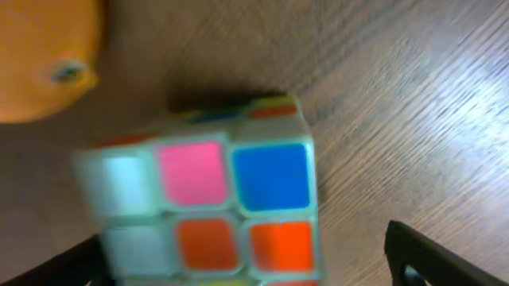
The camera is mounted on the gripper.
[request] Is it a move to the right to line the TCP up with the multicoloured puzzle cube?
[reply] no
